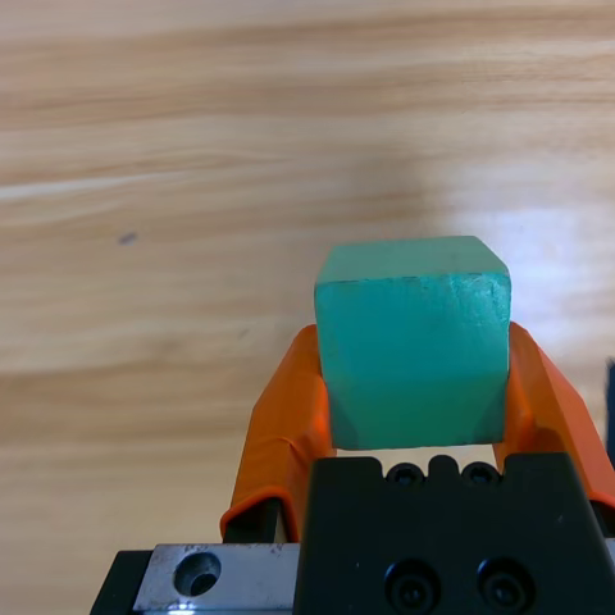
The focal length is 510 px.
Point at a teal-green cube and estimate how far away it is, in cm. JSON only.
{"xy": [411, 310], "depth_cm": 11.0}
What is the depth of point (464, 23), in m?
0.17
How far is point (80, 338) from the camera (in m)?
0.21
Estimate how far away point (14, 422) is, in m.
0.23
